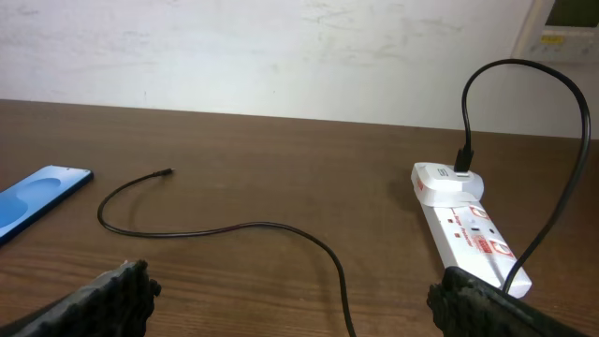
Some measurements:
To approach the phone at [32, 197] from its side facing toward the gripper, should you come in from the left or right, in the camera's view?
Right
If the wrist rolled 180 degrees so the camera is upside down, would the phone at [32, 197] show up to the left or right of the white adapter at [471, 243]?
Right
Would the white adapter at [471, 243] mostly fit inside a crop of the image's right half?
Yes
